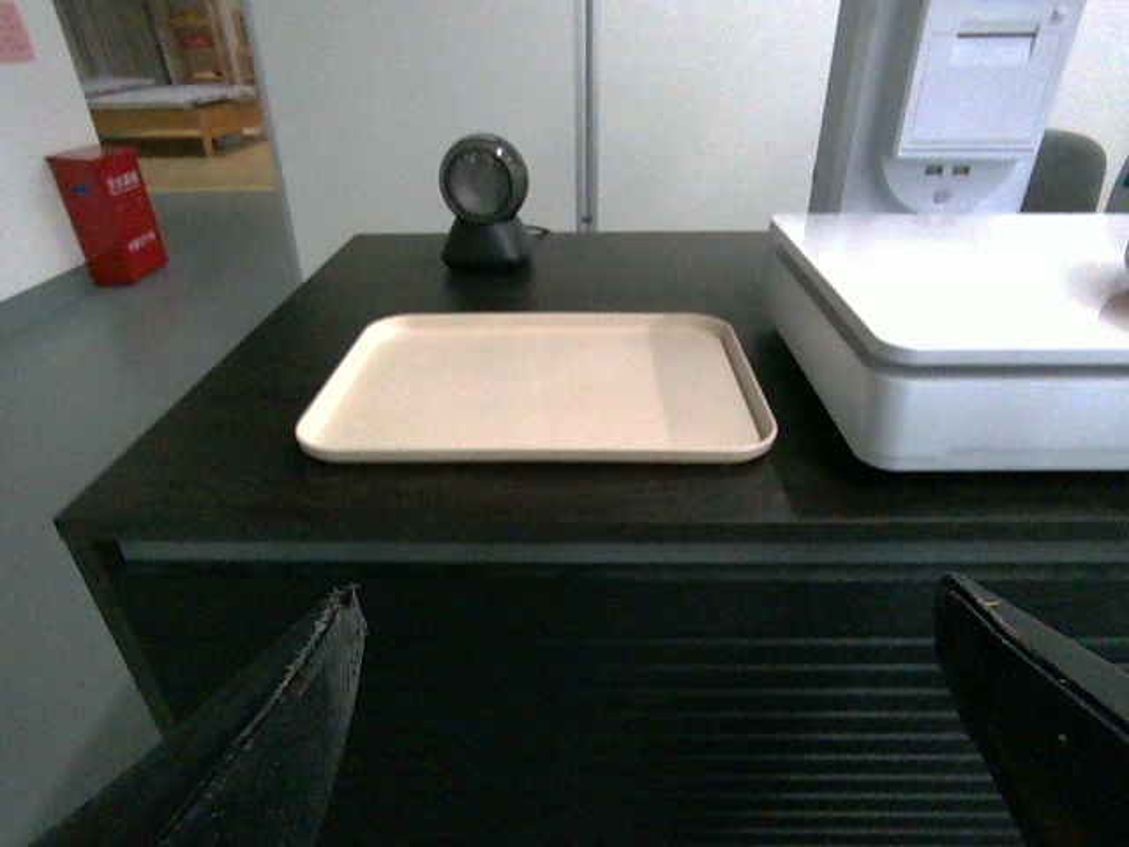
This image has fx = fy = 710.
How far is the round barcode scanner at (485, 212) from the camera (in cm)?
68.9
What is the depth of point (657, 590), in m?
0.391
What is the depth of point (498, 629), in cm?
40.7
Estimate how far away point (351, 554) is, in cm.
39.4
